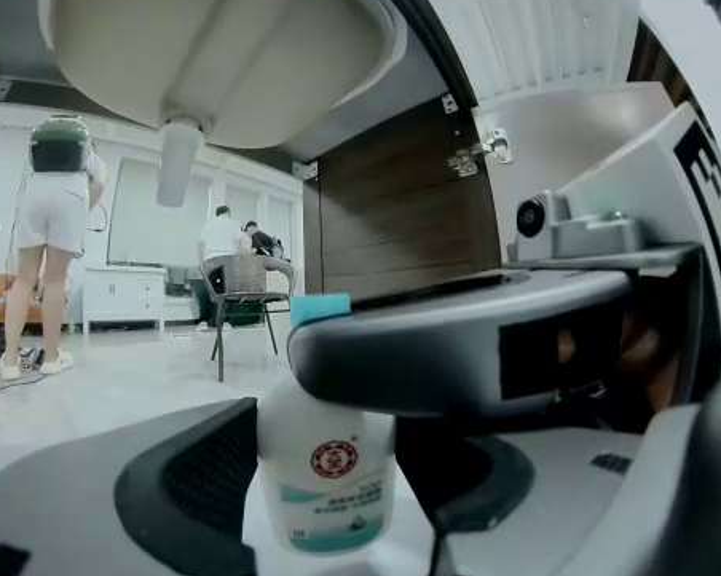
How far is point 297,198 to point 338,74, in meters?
5.197
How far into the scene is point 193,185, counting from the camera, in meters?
3.235
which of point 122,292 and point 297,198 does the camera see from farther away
point 297,198
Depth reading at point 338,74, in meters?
0.264
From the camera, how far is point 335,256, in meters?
0.550
